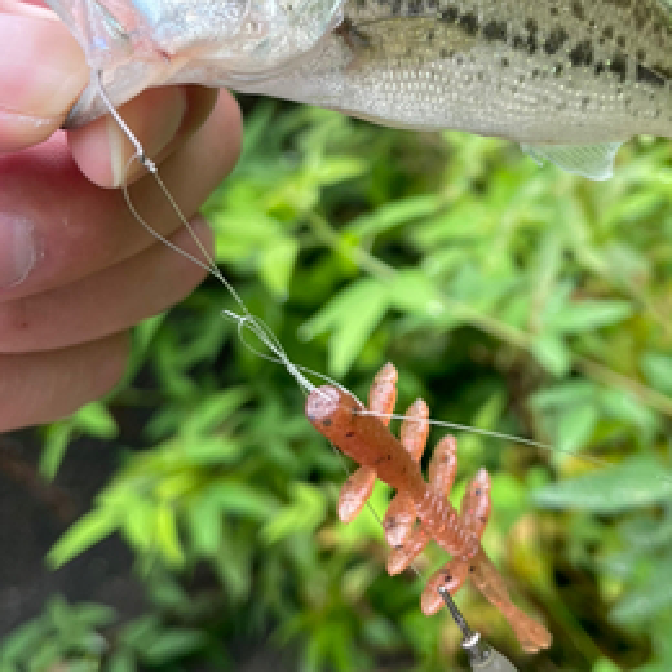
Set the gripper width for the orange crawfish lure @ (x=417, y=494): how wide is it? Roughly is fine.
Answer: 19 mm.
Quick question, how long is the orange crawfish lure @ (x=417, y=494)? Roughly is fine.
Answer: 52 mm.
